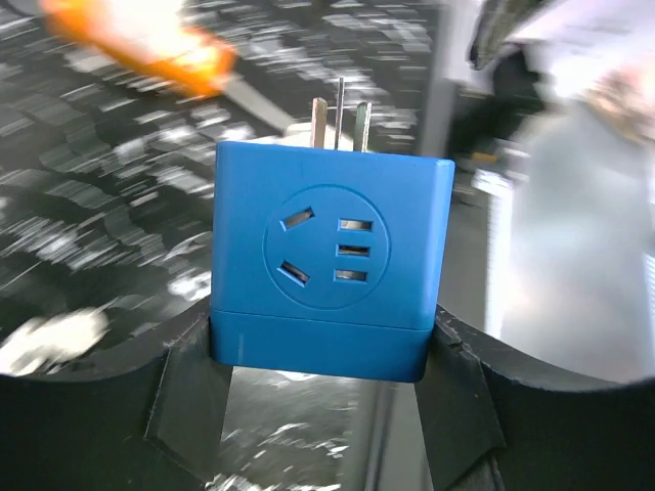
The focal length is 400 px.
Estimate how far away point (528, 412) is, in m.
0.060
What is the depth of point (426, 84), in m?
0.594
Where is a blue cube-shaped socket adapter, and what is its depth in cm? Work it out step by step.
Position in the image: (331, 235)
Edges: (212, 252), (439, 271)
Size in the image = √((439 - 212)² + (271 - 252)²) = 228 px
Actual size ≈ 5.8 cm
Distance from the camera = focal length × actual size / size in the image = 400 × 5.8 / 228 = 10.2 cm
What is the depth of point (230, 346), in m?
0.104
